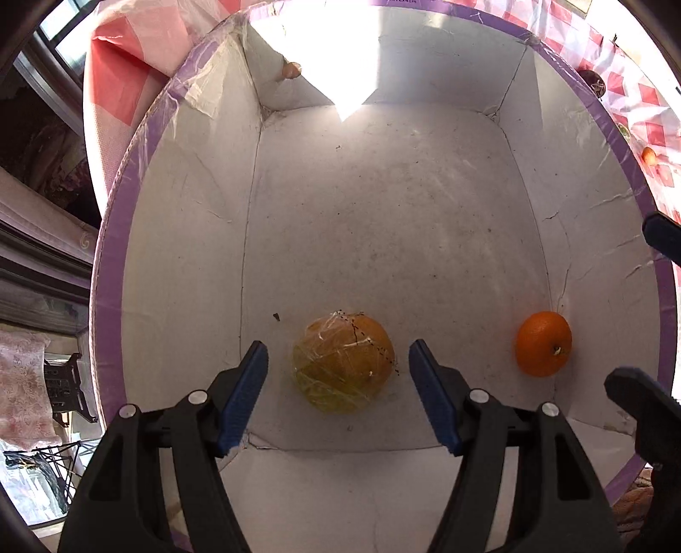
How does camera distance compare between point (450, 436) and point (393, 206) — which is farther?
point (393, 206)

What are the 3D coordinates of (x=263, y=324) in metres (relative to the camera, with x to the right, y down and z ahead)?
(-0.052, 0.031, 0.172)

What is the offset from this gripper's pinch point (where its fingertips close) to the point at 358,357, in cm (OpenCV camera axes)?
(1.0, 0.6, 0.4)

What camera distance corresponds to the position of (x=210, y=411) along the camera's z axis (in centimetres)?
6.9

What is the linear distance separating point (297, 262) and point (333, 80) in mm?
168

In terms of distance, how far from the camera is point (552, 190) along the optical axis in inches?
5.88

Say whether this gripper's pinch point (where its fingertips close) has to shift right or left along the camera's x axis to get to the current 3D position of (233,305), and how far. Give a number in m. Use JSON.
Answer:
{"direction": "left", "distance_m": 0.071}

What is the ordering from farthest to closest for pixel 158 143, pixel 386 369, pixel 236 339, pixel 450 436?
pixel 236 339
pixel 386 369
pixel 158 143
pixel 450 436

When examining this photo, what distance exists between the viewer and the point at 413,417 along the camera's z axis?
0.151 metres

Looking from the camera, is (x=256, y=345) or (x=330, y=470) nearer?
(x=256, y=345)

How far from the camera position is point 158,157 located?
8.9 centimetres

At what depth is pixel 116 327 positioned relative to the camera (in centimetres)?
7.0

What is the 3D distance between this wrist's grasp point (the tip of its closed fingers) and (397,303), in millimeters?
58

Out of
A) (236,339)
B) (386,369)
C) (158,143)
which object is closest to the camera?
(158,143)

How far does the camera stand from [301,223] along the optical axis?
18.7cm

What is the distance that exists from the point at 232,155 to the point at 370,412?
0.653 feet

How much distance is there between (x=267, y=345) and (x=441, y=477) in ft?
0.475

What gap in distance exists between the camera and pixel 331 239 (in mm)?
183

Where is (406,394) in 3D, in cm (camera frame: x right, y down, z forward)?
(4.4, 7.5, 15.5)

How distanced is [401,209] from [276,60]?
165mm

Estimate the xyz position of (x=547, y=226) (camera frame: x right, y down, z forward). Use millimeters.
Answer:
(170, -44, 162)

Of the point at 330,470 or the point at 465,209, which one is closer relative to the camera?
the point at 330,470

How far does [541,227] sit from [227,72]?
26.9 centimetres

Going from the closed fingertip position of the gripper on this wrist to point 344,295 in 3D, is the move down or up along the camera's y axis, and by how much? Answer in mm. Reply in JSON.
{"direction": "up", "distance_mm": 25}

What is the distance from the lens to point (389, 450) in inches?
5.82

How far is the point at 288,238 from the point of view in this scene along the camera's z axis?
0.185 m

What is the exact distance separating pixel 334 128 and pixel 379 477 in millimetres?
269
